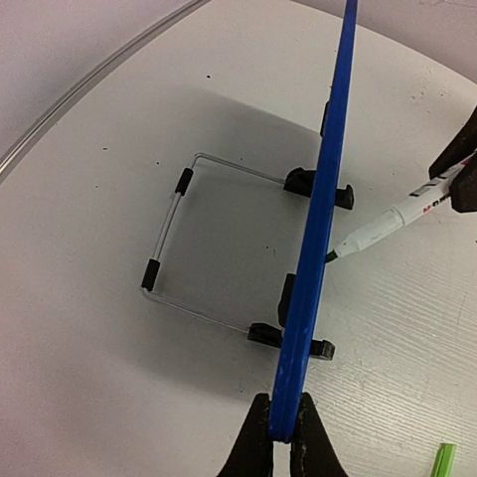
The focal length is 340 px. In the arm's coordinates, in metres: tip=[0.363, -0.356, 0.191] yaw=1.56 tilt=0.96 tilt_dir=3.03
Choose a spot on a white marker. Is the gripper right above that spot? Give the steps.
White marker: pixel (431, 194)
Where the gripper would land: (286, 403)
Offset right in the image ≈ 0.057 m
Offset up in the image ≈ 0.075 m
Image right, in the arm's axes = (cos(yaw), sin(yaw)) = (cos(1.56), sin(1.56)) = (0.011, 1.000)
Image up, in the arm's axes = (-sin(yaw), cos(yaw)) = (-1.000, 0.011)
Move = offset right × image right + offset up × image up = 0.057 × (0.011, 1.000) + 0.075 × (-1.000, 0.011) = (-0.074, 0.058) m
Goal = tip + move = (0.363, -0.356) + (-0.074, 0.058) = (0.289, -0.298) m
Length of the move = √((-0.074)² + 0.058²) = 0.094 m
Lined up (within 0.02 m)? 0.094 ≥ 0.02, so no
